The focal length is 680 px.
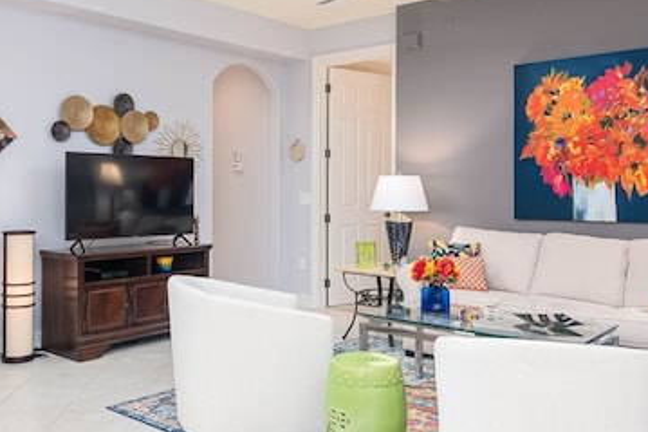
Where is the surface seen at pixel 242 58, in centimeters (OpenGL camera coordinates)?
(-79, 153, -648)

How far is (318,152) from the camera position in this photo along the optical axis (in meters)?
6.74

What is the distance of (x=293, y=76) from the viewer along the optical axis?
6905 millimetres

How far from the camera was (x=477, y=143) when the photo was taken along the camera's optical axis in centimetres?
548

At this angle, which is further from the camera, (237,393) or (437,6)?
(437,6)

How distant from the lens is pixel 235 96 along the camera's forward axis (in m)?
7.12

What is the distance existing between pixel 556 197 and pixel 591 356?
3282 millimetres

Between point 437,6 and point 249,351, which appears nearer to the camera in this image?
point 249,351

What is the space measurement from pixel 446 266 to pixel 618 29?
2297 millimetres

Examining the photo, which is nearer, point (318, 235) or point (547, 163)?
point (547, 163)

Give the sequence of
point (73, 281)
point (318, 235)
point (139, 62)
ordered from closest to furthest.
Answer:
1. point (73, 281)
2. point (139, 62)
3. point (318, 235)

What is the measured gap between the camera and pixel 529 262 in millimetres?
4844

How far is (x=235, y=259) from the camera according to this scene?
23.7 feet

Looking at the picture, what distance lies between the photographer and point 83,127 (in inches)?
203

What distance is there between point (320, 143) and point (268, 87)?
0.83 m

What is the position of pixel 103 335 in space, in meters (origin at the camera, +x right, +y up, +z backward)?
(-1.55, -0.83, -4.78)

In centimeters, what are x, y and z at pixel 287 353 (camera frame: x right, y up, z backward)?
(-16, -61, -302)

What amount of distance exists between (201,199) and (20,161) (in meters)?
1.70

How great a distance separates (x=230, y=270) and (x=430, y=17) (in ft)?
11.0

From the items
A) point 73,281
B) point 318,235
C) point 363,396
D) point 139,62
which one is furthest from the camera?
point 318,235

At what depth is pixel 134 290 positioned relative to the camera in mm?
4991

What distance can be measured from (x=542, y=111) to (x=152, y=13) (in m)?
3.12

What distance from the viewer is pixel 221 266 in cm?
725
